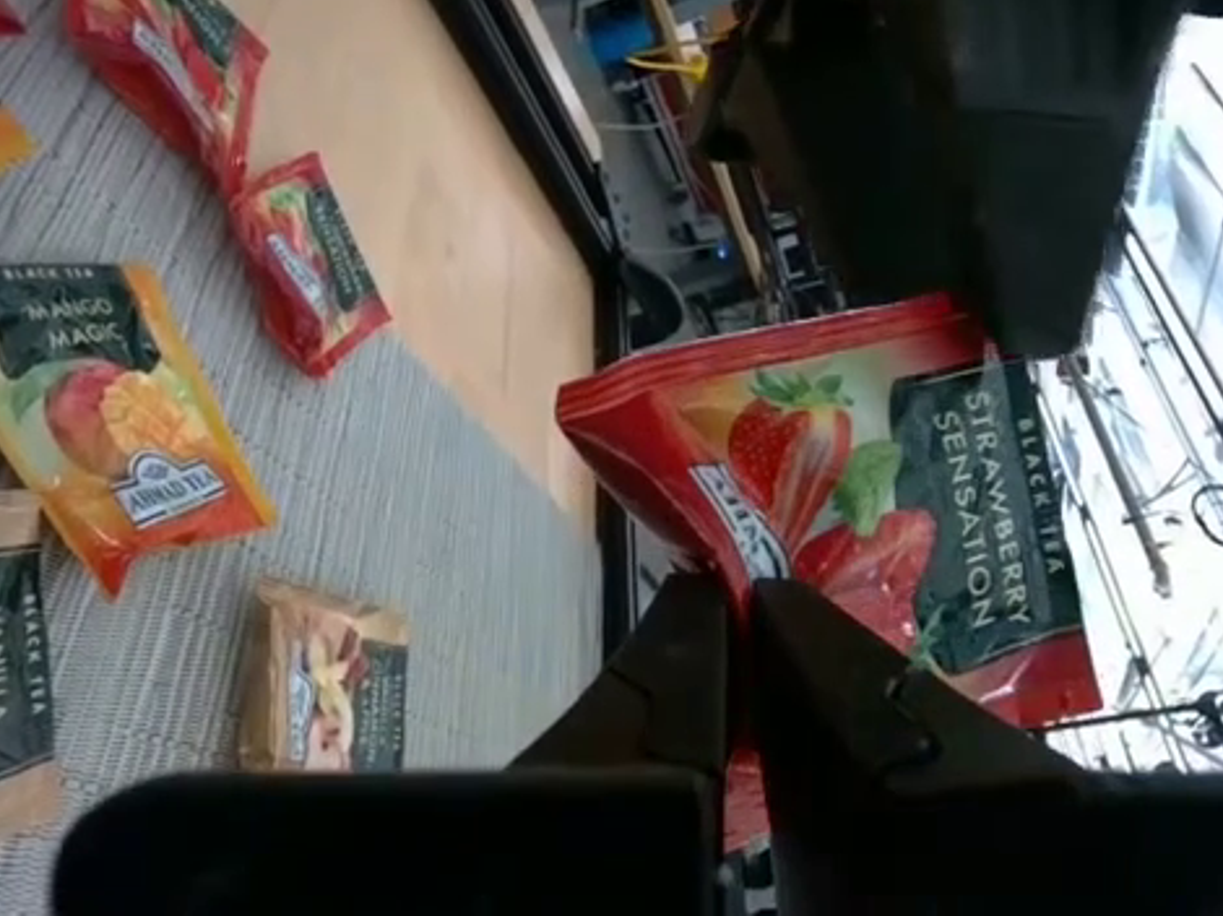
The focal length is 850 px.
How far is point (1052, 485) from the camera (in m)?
0.126
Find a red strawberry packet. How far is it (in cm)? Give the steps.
Position in the image: (323, 313)
Opposite edges: (262, 176), (342, 354)
Size in the image = √((342 - 262)² + (354 - 176)²) = 195 px
Actual size ≈ 6.0 cm
Depth = focal length · actual size / size in the image = 850 · 6.0 / 195 = 26.2 cm
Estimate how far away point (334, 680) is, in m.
0.245
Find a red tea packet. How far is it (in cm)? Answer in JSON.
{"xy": [162, 40], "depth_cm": 22.8}
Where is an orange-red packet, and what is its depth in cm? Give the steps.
Position in the image: (63, 347)
Opposite edges: (27, 267), (166, 546)
Size in the image = √((166 - 27)² + (546 - 267)²) = 312 px
Actual size ≈ 6.8 cm
Depth = focal length · actual size / size in the image = 850 · 6.8 / 312 = 18.5 cm
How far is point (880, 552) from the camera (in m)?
0.115
